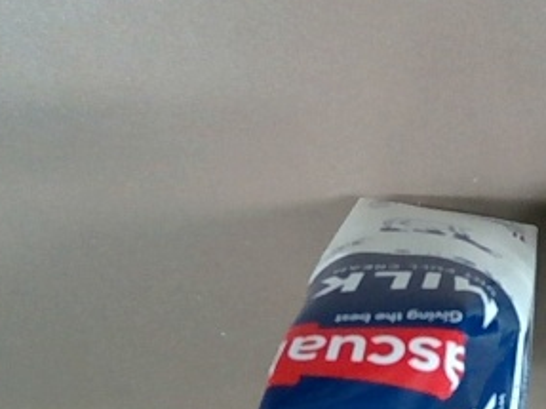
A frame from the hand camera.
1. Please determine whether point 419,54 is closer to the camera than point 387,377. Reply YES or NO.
NO
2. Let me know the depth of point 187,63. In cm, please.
32.7
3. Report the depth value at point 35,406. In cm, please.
38.1
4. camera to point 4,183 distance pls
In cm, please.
36.0
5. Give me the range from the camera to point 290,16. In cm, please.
31.2
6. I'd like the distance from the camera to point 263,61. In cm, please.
31.9
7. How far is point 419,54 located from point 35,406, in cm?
24.9
